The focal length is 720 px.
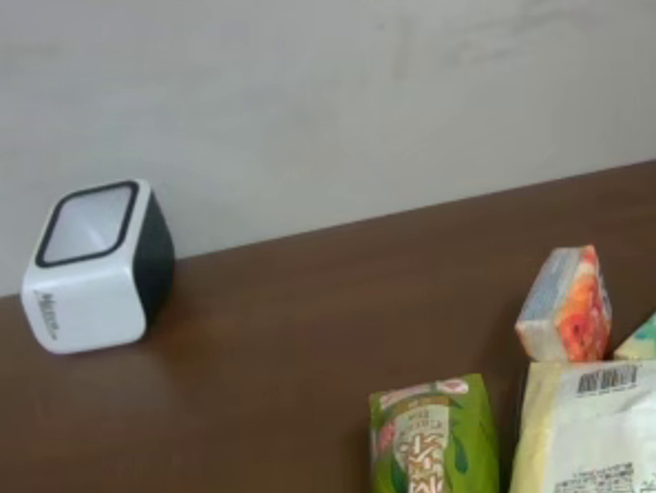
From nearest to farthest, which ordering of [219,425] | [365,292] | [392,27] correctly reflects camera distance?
[219,425] < [365,292] < [392,27]

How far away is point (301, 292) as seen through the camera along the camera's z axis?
1.795 ft

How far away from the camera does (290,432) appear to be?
0.399 m

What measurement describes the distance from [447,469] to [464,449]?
1.6 centimetres

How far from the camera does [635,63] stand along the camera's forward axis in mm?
566

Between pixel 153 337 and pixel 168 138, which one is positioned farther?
pixel 168 138

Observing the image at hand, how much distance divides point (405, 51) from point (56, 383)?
0.363m

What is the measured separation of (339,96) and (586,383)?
361 millimetres

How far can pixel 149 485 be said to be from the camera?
0.390m

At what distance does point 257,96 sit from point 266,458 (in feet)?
1.061

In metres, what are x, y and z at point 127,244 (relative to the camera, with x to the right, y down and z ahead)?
(-0.147, -0.001, 0.543)

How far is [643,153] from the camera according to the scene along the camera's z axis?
0.598m

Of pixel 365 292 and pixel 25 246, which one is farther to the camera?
pixel 25 246

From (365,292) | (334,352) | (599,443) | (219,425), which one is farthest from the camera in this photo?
(365,292)

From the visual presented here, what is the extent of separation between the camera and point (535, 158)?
607mm

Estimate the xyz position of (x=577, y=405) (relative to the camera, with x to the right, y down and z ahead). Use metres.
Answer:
(0.105, 0.067, 0.291)

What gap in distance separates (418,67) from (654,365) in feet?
1.163

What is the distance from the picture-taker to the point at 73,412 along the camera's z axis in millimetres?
478

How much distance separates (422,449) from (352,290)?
0.257m

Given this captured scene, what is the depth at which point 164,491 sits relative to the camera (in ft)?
1.251

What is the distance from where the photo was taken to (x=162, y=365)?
1.647 feet

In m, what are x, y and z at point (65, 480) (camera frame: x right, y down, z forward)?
(-0.150, 0.135, 0.413)

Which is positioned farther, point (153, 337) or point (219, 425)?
point (153, 337)
